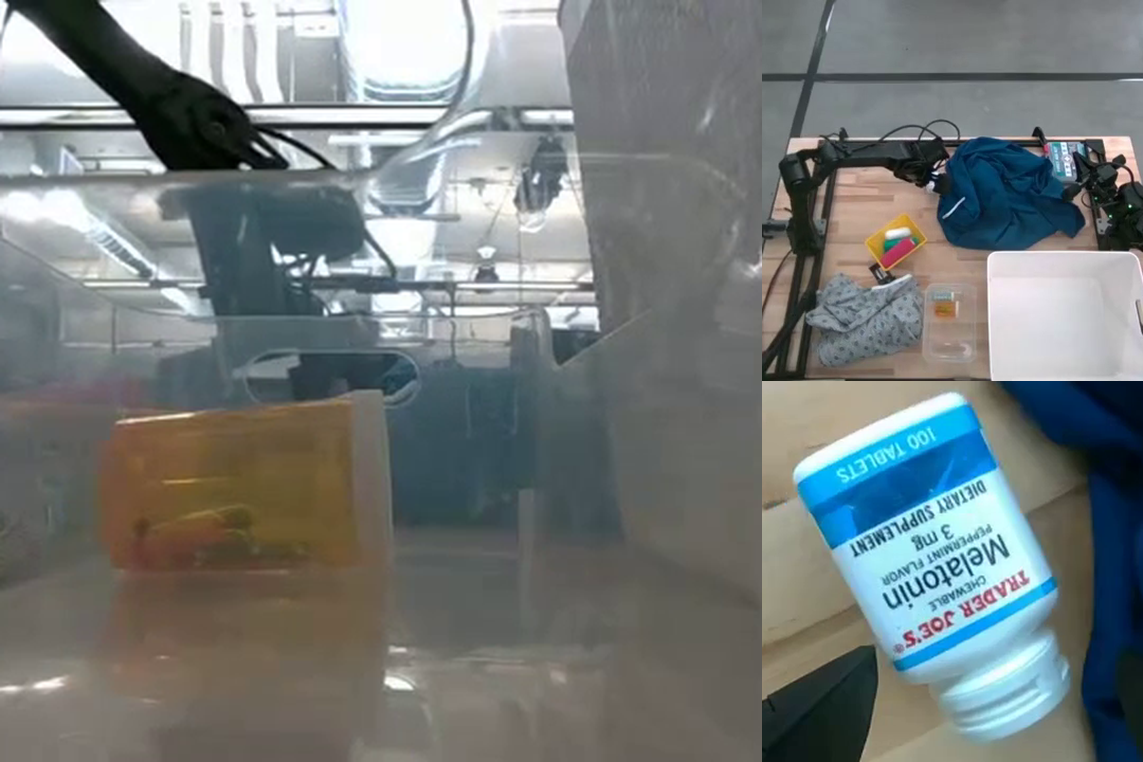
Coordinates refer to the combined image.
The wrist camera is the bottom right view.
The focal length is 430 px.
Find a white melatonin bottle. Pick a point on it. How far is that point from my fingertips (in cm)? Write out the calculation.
Where the fingertips would meet: at (999, 661), depth ≈ 11.0 cm
White melatonin bottle: at (937, 561), depth ≈ 10.2 cm
Ahead = object depth − fingertip depth = 10.2 − 11.0 = -0.8 cm
Right of the fingertips ≈ -1.6 cm
Down from the fingertips ≈ -2.5 cm
Total distance = √(ahead² + right² + down²) = √((-0.8)² + (-1.6)² + (-2.5)²) = 3.1 cm
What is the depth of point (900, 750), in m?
0.144
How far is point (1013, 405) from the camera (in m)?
0.141
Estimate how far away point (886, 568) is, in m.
0.102
